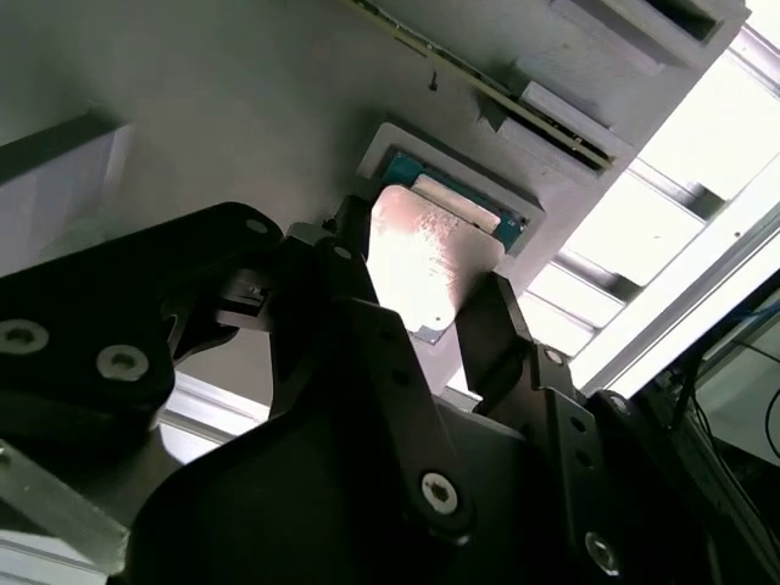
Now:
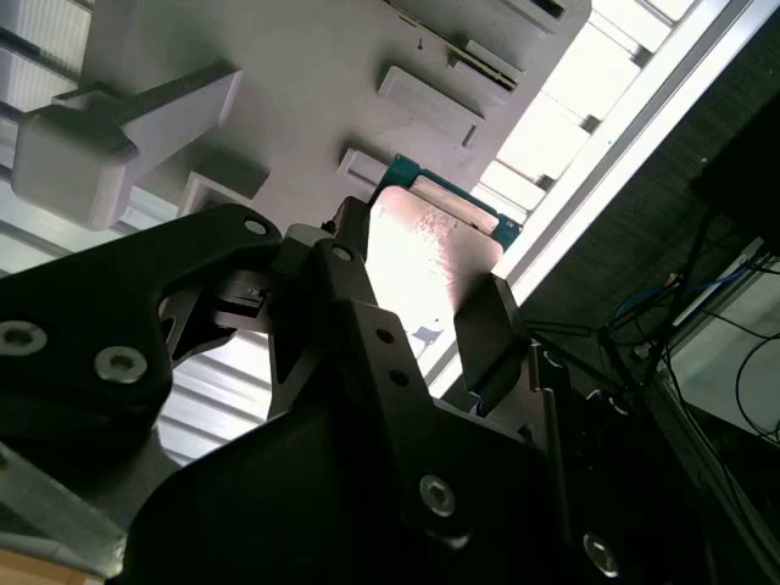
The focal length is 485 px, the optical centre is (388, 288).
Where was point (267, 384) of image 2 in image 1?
hidden
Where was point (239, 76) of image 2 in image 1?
[127, 131]
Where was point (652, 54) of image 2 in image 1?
out of view
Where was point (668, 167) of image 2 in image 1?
hidden
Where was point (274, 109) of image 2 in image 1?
[190, 186]
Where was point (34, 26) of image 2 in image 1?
out of view
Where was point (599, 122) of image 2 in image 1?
[722, 203]
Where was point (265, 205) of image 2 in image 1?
hidden
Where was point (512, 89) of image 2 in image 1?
[601, 169]
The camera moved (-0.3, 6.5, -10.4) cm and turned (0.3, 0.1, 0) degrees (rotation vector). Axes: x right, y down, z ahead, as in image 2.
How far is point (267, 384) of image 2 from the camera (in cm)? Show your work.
Same point in image 1: hidden, so can't triangulate
Estimated depth: about 38.0 cm
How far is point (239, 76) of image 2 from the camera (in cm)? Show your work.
Same point in image 1: (127, 131)
Lens distortion: small
With the camera's turn undone = (127, 131) rotated by (-0.3, -0.1, 0) degrees = (126, 134)
Parallax in x = 126 - 239 = -113 px
Pixels from centre = 126 - 388 = -262 px
Depth = (focal length * move right - pixels from centre * move ahead) / parallax = (485 * (-0.3) - (-262) * (-10.4)) / (-113) = (-145.5 - 2724.8) / (-113) = -2870.3 / (-113) = 25.4 cm
